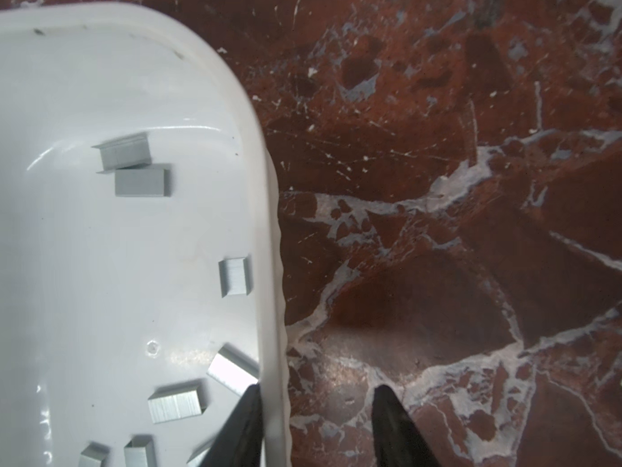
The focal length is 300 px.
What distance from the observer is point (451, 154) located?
139 mm

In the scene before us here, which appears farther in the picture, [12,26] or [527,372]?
[527,372]

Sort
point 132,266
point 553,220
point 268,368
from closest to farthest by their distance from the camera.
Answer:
point 268,368, point 553,220, point 132,266

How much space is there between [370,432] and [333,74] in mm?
165

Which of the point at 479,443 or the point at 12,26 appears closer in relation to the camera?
the point at 12,26

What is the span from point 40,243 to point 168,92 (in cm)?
10.5

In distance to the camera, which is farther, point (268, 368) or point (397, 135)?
point (397, 135)

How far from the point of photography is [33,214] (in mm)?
161

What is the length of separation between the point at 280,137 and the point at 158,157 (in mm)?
63

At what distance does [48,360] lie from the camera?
0.17m

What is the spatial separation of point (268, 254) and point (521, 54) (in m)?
0.14

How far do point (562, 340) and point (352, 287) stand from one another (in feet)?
0.32

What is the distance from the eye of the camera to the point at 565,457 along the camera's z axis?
14.2 centimetres

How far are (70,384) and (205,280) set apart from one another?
0.309ft

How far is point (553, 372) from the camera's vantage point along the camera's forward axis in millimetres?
140

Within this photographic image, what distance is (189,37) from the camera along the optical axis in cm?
8.8

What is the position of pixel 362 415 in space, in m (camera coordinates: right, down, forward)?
(0.025, 0.084, 0.152)

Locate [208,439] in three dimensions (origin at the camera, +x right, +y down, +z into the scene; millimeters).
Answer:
(-53, 100, 160)

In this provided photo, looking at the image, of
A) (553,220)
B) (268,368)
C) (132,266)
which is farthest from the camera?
(132,266)

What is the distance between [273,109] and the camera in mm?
147

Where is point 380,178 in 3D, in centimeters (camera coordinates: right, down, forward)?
(3.3, -2.5, 14.3)

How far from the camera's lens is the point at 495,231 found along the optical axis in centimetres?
13.9

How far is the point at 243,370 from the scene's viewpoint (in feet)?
0.50
